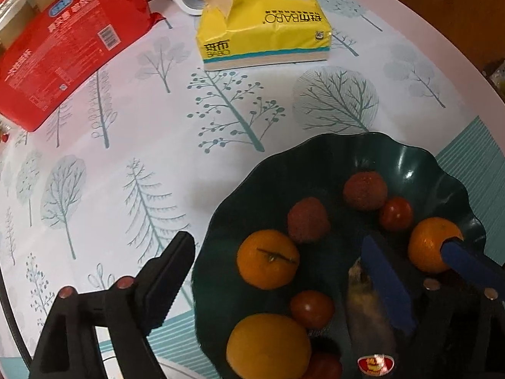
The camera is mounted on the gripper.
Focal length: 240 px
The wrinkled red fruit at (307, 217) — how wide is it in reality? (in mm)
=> 27 millimetres
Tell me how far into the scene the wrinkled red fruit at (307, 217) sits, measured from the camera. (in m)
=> 0.148 metres
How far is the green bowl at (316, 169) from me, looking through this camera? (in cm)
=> 17.3 centimetres
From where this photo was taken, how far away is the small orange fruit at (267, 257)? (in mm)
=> 132 millimetres
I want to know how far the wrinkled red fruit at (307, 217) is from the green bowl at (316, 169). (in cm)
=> 4.1 centimetres
